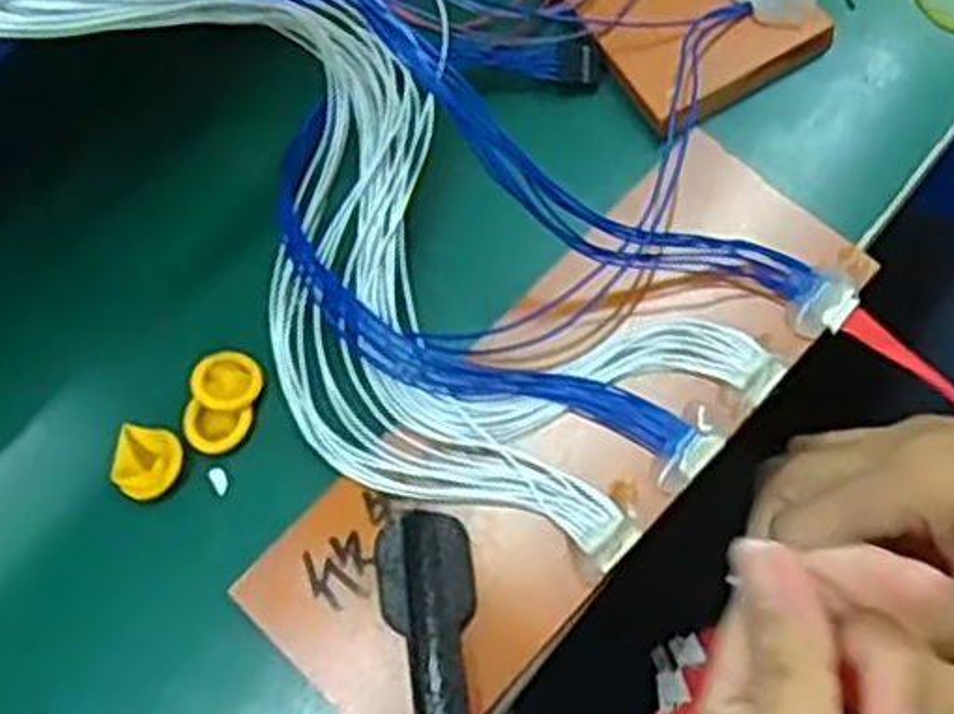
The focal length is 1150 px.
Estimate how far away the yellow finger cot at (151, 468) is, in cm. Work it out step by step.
Edge pixels: (143, 425), (143, 504)
True span: about 2.3 cm
Span in the image = 504 - 425 = 79 px
Distance = focal length * true span / span in the image = 1150 * 2.3 / 79 = 33.5 cm
